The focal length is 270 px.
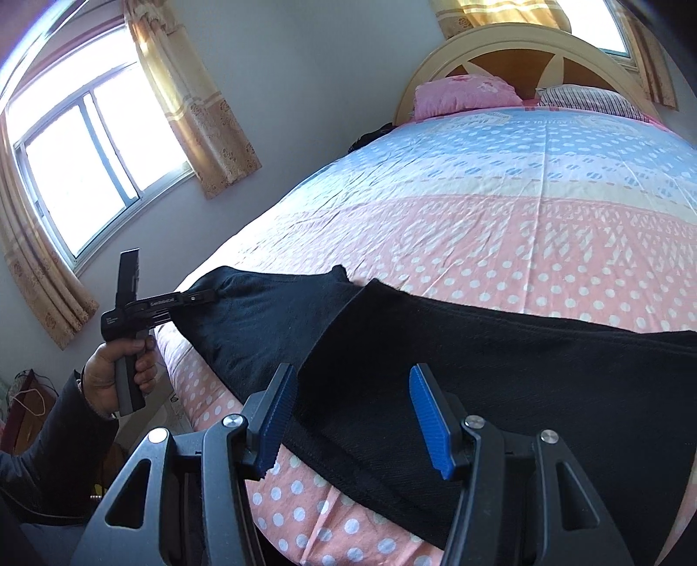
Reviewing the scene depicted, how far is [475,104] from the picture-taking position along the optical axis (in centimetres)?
93.3

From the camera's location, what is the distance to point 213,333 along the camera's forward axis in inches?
11.83

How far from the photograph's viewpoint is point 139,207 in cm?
103.2

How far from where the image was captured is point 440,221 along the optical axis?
0.319 metres

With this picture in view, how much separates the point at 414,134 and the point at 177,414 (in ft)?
5.676

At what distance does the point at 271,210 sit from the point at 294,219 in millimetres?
222

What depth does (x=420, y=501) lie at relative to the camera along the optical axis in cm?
10.8

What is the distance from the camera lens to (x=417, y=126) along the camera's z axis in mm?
1060

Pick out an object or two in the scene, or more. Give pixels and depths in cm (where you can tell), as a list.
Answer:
- bed [458,209]: 32.3 cm
- headboard [514,48]

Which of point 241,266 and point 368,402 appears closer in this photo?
point 368,402

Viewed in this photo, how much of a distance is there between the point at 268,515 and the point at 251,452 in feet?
0.433

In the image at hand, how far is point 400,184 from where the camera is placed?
46.1 cm

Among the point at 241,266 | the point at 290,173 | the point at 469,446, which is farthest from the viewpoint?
the point at 290,173

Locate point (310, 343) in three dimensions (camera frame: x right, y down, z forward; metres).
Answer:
(-0.034, 0.037, 0.224)

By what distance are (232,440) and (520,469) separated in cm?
8.7

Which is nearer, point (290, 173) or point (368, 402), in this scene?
point (368, 402)

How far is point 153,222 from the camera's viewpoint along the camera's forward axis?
1096mm

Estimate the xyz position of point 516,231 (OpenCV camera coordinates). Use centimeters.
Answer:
(17.8, -7.3, 24.2)
